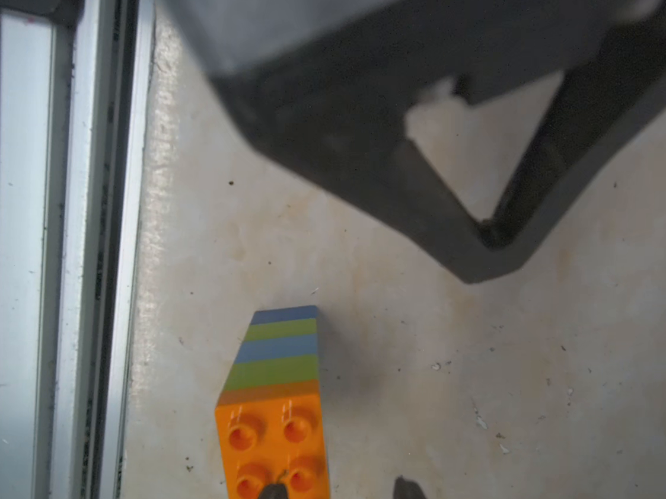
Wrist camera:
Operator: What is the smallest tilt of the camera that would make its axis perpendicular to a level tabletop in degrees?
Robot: 10 degrees
